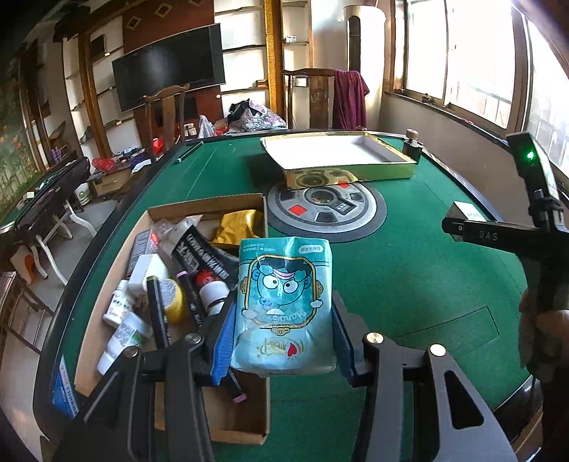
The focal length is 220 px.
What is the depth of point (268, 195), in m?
0.388
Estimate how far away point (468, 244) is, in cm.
27.7
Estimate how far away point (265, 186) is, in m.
0.415
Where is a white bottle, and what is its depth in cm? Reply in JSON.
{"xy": [121, 302], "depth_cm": 18.9}
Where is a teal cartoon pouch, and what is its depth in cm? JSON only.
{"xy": [283, 321], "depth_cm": 9.8}
